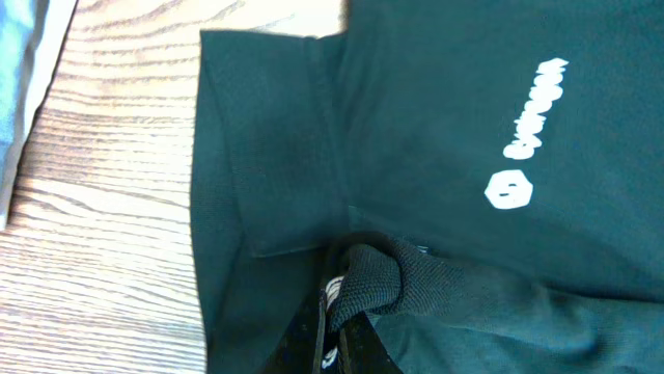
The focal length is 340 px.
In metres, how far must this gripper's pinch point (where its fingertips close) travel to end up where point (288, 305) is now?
0.09

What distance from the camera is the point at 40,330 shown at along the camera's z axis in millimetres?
190

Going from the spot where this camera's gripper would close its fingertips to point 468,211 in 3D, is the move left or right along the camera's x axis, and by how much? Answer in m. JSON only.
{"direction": "right", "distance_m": 0.082}

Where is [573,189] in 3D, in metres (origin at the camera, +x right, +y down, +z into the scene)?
(0.146, 0.001, 0.203)

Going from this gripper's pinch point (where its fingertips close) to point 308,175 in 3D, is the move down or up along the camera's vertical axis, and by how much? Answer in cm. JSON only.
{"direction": "up", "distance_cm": 4.1}

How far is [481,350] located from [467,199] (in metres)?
0.09

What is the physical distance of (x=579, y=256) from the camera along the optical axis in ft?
0.67

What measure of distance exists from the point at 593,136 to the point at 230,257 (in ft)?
0.75

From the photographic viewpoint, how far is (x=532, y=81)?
201 mm

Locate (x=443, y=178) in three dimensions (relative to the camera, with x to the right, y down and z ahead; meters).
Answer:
(0.065, -0.006, 0.199)

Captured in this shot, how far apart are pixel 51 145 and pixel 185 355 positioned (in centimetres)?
14.2

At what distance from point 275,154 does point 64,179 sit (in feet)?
0.40

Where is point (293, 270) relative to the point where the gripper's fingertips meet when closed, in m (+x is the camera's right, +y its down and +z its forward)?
(-0.021, 0.012, 0.090)

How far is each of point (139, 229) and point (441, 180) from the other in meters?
0.18

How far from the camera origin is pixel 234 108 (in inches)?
7.48

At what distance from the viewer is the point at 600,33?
0.655 ft

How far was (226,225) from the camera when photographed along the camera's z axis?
0.627 feet

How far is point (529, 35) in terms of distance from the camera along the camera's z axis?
20.0 centimetres

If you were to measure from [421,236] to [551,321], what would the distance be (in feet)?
0.29

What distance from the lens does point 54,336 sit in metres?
0.19

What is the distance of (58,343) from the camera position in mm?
190

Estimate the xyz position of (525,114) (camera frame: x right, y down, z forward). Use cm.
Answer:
(11.6, -4.4, 20.2)
